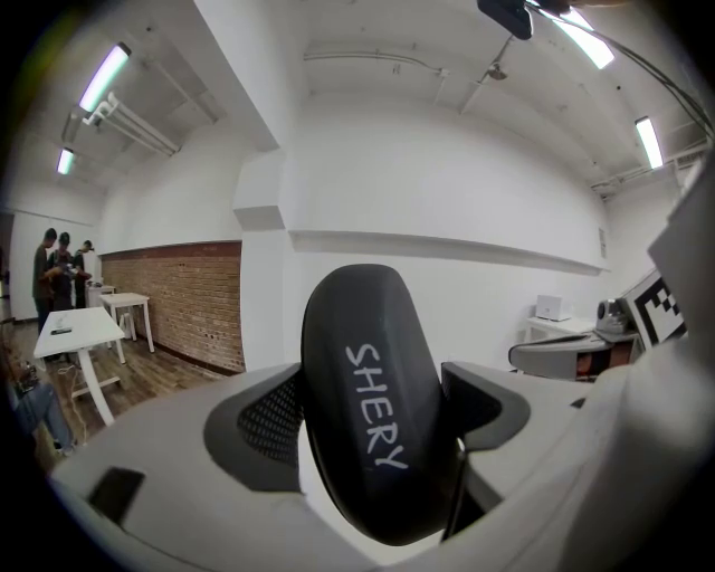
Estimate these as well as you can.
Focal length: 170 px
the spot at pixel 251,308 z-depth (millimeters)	1084
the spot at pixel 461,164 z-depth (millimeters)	1087
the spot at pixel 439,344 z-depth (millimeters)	1342
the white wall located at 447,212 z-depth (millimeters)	1116
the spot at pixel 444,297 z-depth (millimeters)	1316
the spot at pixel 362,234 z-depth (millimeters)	1145
